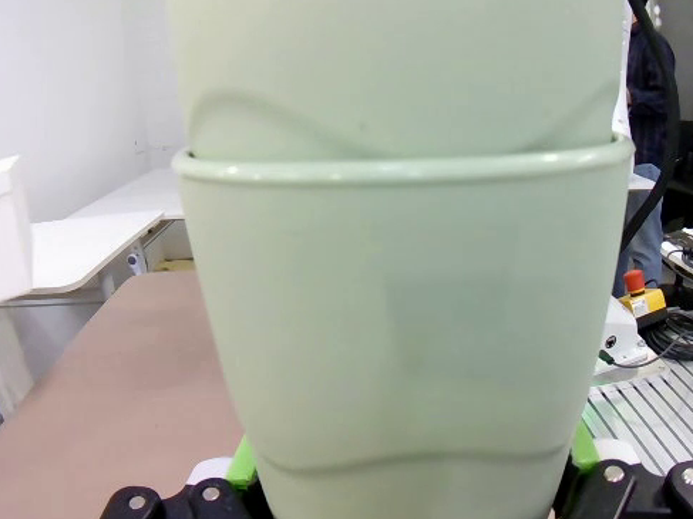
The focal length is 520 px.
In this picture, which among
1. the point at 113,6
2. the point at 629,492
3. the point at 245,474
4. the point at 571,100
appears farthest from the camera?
the point at 113,6

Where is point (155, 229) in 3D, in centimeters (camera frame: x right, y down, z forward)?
(-57.8, -8.9, 149.0)

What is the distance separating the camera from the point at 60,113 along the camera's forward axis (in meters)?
2.152

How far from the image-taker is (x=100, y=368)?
0.621 metres

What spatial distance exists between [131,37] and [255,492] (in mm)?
3465

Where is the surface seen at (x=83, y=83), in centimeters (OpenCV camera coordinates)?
(-138.8, -91.8, 235.7)

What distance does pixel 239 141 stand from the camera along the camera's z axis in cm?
6.7

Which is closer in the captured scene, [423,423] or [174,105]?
[423,423]

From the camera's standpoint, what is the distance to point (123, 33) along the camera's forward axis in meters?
2.788

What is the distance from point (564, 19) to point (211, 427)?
1.709 ft

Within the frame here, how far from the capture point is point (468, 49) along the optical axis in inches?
2.26

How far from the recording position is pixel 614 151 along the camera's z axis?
0.064 meters

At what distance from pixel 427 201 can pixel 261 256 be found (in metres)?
0.024

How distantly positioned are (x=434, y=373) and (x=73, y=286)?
1.069m

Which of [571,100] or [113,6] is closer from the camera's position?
[571,100]

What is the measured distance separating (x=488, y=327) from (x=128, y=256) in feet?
4.623

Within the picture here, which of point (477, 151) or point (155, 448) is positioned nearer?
point (477, 151)

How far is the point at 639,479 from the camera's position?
0.288ft

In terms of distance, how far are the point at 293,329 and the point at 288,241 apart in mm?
13

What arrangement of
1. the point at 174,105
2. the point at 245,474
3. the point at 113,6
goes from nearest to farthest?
the point at 245,474 → the point at 113,6 → the point at 174,105

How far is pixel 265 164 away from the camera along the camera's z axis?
0.066 meters

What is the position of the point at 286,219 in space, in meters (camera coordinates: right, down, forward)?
(-0.008, -0.005, 0.066)

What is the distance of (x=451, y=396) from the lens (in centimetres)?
7.3
